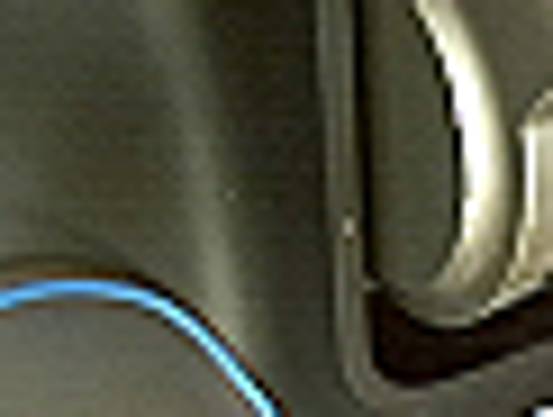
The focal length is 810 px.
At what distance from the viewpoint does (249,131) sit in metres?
0.246

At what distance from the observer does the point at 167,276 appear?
0.257 meters

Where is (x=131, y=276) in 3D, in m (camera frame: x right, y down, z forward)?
(-0.041, 0.020, 0.252)

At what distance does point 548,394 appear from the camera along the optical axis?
0.350 meters

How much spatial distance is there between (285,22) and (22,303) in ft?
0.345

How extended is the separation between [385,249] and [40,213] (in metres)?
0.096

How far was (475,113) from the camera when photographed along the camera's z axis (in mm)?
194

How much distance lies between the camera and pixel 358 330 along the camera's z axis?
0.844 ft

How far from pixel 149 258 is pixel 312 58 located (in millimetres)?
78

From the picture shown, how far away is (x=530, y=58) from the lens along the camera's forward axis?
179 mm

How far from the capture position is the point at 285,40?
0.226 meters

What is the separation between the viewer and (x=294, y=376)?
0.276 metres

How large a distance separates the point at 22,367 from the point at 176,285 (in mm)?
47

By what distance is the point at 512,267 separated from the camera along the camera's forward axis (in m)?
0.206

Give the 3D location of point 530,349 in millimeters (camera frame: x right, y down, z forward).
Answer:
(97, 54, 300)

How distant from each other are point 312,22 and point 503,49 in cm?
5.5

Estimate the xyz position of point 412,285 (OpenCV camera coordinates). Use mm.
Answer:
(40, 22, 235)
